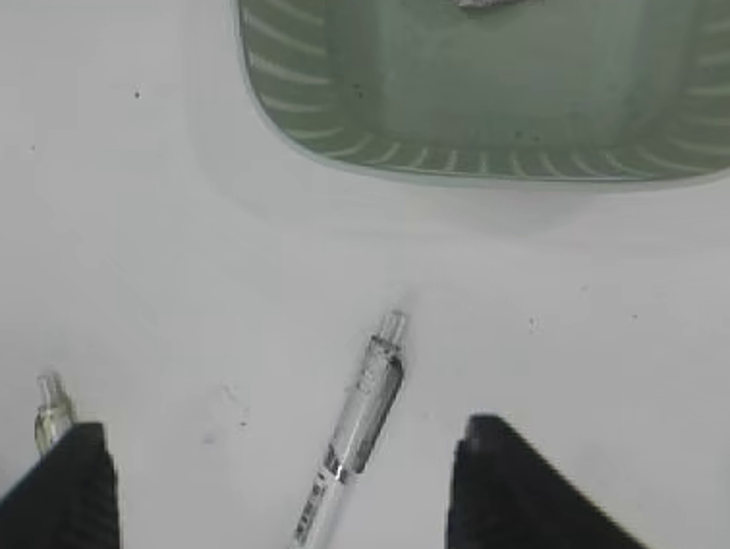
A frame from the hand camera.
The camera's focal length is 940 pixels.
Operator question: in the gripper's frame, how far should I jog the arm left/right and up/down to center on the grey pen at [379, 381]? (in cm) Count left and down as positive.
(-3.9, +10.9)
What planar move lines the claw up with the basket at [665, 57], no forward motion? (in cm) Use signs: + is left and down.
(-13.2, +0.0)
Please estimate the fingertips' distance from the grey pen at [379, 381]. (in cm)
21.7
